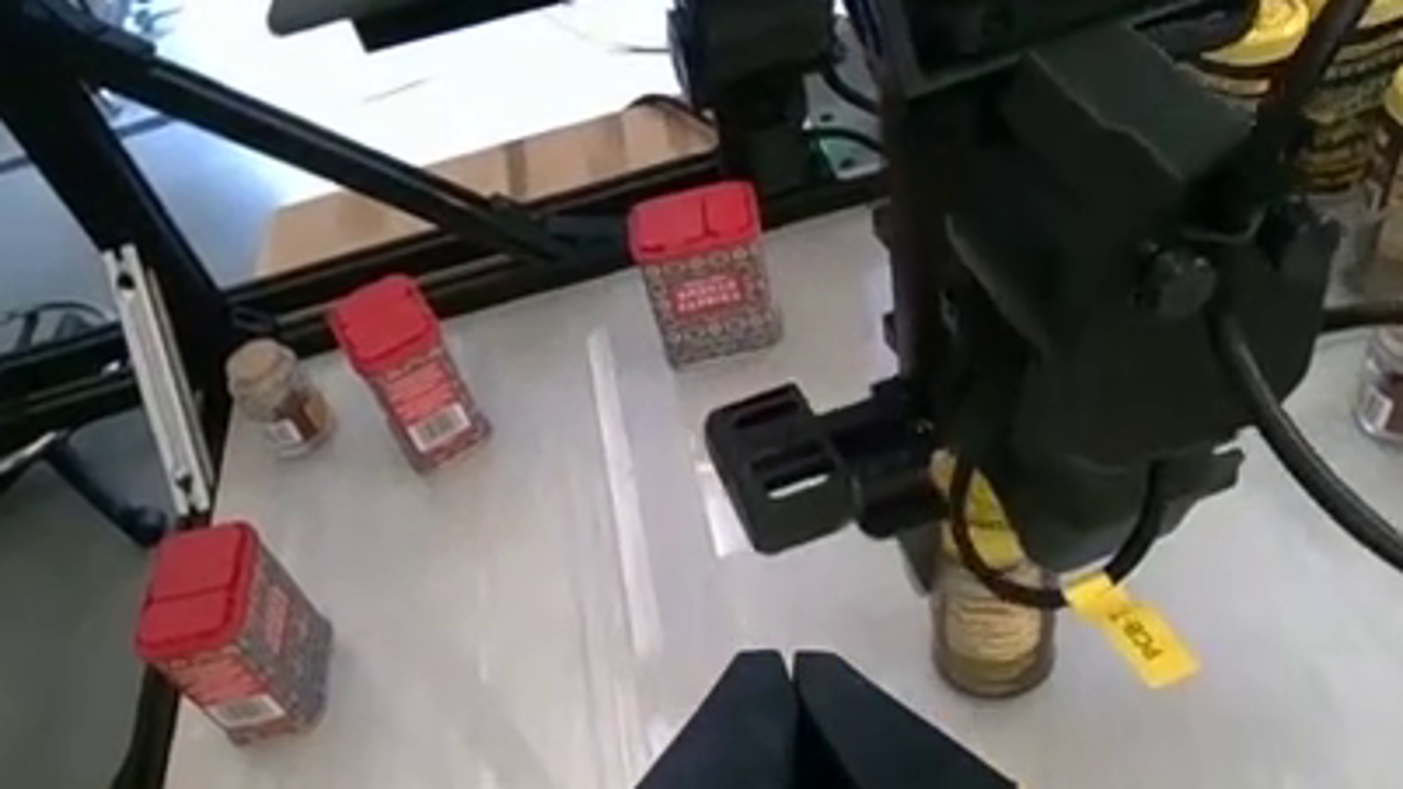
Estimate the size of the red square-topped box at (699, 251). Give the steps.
Actual size ≈ 8.6 cm
Edges: (687, 193), (722, 354)
Size in pixels = √((722 - 687)² + (354 - 193)²) = 165 px
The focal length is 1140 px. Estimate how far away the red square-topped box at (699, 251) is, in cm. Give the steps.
Distance from the camera = focal length × actual size / size in pixels = 1140 × 8.6 / 165 = 59.4 cm
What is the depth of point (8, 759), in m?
1.639
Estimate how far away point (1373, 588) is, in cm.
45.5
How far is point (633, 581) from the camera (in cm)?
54.1
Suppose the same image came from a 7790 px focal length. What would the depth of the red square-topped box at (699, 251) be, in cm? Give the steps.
Distance from the camera = focal length × actual size / size in pixels = 7790 × 8.6 / 165 = 406.0 cm
